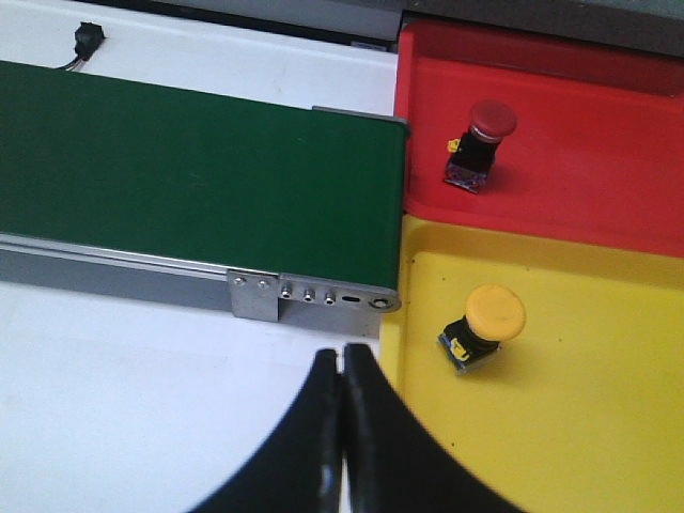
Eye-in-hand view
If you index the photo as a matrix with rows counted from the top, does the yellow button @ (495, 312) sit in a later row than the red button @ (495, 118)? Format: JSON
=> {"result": "yes"}
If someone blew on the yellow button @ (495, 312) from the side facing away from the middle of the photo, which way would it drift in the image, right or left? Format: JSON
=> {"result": "left"}
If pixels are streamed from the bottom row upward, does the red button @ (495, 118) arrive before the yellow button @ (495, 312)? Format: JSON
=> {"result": "no"}
